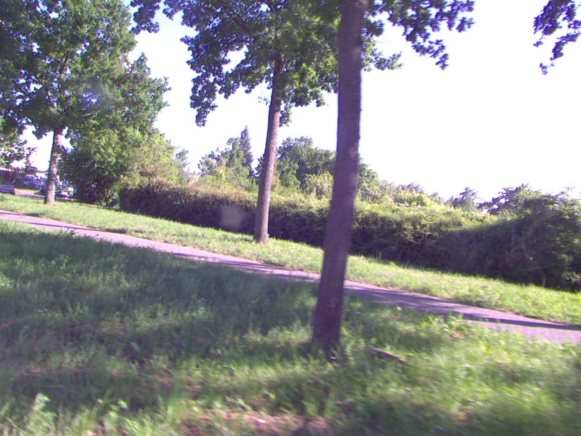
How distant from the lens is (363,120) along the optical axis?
3605mm

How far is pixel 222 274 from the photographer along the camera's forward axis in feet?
22.5

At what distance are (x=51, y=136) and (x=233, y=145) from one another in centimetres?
4630

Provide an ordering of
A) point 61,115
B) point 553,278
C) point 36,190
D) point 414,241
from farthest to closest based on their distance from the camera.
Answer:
point 36,190 → point 61,115 → point 414,241 → point 553,278

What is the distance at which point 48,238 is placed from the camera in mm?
9014

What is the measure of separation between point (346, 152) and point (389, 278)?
6476 millimetres

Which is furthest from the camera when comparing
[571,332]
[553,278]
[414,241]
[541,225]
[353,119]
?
[414,241]

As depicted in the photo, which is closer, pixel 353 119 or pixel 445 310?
pixel 353 119

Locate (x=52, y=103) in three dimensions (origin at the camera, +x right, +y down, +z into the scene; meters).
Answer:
(-10.45, -4.84, 18.47)

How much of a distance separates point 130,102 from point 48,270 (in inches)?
544

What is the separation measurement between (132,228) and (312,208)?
7.70 meters

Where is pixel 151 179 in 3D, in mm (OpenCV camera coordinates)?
(-9269, -2496, 28113)

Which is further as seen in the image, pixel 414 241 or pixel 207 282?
pixel 414 241

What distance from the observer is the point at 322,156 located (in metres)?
72.4

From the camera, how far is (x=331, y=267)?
377 centimetres

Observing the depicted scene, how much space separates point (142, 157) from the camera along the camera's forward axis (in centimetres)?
2888

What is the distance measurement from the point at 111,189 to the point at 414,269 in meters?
26.6

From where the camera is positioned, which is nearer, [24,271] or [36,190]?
[24,271]

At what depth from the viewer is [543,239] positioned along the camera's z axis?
13341mm

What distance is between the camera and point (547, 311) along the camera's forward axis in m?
7.63

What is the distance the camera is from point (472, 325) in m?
5.64

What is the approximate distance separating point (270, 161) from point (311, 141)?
66.5 meters

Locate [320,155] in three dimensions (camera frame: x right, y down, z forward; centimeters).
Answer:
(509, -1043, 7456)
